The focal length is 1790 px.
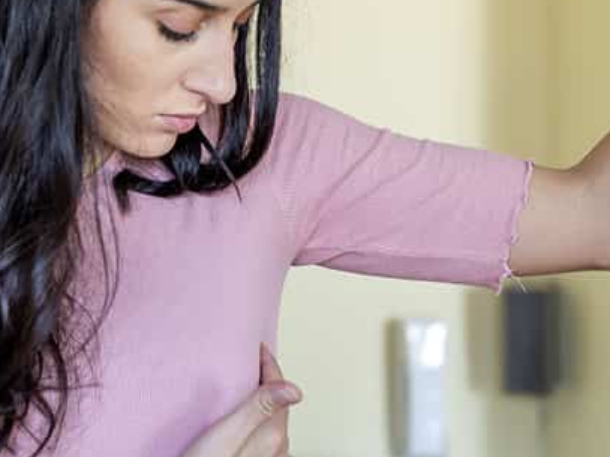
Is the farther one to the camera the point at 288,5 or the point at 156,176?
the point at 288,5

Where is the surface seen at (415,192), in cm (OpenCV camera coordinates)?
(8, -3, 132)

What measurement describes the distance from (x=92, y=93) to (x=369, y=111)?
159 centimetres

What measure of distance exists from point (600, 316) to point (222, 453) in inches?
60.4

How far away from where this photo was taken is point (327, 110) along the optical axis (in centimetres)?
135

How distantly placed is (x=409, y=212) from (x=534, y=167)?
95 mm

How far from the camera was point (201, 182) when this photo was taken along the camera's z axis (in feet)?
4.19

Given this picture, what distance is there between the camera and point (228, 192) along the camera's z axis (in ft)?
4.24

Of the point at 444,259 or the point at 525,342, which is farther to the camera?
the point at 525,342

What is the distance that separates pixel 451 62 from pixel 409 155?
1.50 metres

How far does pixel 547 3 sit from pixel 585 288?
447mm

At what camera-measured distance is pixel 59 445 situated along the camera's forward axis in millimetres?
1231

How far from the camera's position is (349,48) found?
9.04 feet

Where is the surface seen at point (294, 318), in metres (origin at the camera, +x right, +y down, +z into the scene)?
(-0.02, 0.14, 2.78)

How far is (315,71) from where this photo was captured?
8.97 feet

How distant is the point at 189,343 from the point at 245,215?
0.34 ft

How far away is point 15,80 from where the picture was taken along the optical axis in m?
1.16

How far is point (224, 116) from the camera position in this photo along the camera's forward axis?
4.21 feet

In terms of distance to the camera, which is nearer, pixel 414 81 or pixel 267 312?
pixel 267 312

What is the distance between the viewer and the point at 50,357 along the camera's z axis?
1.23 meters

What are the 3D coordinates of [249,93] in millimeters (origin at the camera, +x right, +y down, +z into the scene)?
(-40, -97, 1297)
